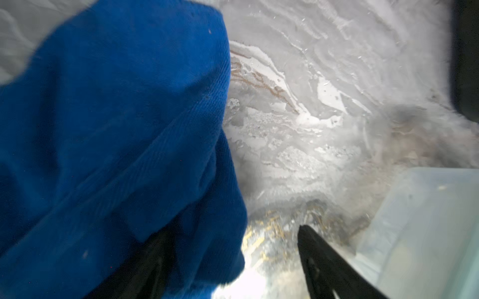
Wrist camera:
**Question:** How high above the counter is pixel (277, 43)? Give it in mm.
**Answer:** 0

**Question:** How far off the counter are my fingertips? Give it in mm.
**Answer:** 24

